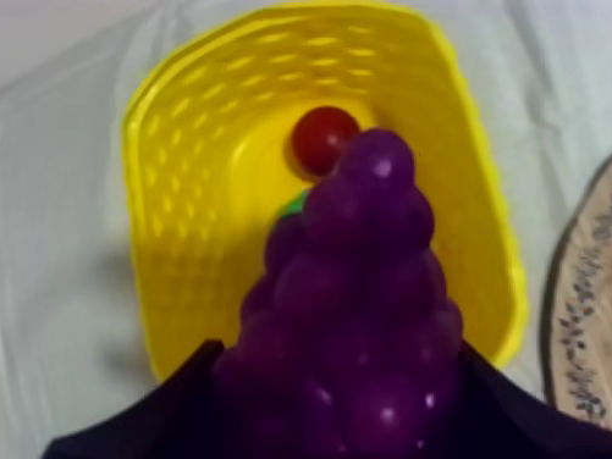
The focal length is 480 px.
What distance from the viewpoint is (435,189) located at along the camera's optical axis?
0.285 m

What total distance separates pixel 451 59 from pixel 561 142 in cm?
14.1

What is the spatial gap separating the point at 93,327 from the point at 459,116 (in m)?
0.342

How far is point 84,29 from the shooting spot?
0.421 metres

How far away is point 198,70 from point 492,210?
0.196 metres

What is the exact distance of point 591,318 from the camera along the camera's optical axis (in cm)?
28.5

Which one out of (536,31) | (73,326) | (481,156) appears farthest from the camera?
(73,326)

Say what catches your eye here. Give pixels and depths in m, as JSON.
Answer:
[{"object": "yellow basket", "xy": [193, 183], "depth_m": 0.326}, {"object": "small red fruit", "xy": [324, 138], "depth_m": 0.310}]

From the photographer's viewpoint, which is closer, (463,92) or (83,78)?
(463,92)

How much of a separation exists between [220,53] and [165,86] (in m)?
0.040

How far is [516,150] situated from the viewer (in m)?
0.322

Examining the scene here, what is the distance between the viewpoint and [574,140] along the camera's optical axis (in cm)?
31.2

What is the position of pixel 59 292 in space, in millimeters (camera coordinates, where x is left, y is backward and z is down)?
(232, -399, 59)

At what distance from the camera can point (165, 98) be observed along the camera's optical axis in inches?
11.12

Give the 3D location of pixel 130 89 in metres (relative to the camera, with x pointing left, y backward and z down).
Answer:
(0.164, -0.405, -0.130)

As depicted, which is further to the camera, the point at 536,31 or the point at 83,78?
the point at 83,78

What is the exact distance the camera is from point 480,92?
0.333 meters

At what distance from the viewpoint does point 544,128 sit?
12.55 inches
